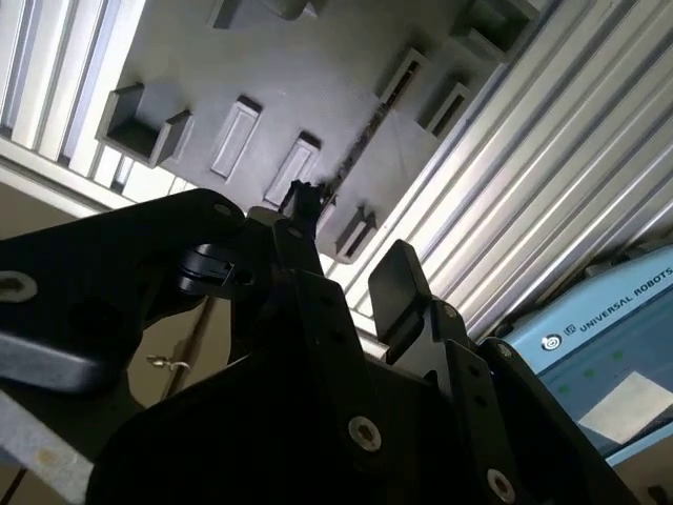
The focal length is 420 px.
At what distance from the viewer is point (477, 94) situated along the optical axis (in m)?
0.28

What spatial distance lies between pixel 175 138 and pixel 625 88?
0.31 m

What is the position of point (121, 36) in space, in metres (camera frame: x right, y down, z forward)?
(-0.138, -0.139, 0.265)

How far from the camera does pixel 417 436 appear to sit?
7.7 centimetres

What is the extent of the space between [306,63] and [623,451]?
0.47m

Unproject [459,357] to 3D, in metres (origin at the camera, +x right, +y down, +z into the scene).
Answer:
(0.028, 0.024, 0.095)

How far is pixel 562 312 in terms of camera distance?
0.33 meters

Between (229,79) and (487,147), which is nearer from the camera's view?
(229,79)

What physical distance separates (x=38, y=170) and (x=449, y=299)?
0.34 metres

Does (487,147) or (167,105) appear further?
(487,147)

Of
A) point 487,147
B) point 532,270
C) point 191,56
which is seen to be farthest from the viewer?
point 532,270

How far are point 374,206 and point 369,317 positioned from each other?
111 mm

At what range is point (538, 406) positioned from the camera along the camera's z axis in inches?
3.66

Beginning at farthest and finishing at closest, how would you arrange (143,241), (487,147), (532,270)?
(532,270) → (487,147) → (143,241)

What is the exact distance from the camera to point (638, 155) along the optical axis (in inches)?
12.14

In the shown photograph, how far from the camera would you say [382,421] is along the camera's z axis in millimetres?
67

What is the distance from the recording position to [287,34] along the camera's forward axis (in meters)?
0.26

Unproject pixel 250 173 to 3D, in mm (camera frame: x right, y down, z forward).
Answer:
(-61, -57, 301)

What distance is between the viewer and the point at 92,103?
28.4 centimetres

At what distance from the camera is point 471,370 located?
0.09 meters

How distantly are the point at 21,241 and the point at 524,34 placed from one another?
0.848 feet

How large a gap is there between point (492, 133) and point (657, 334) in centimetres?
23.0
